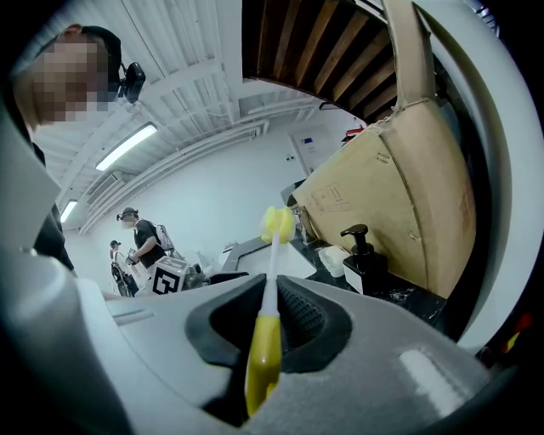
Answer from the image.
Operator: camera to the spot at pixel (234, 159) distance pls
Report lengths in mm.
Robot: 2433 millimetres
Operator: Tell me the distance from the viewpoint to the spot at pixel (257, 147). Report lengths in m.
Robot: 2.495 metres
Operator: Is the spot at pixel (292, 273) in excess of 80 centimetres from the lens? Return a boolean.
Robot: false
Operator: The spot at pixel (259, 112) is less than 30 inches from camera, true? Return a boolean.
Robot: false
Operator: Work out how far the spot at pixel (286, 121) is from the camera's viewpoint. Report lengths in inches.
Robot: 100.3 inches
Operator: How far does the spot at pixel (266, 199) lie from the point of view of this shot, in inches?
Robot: 100.6 inches
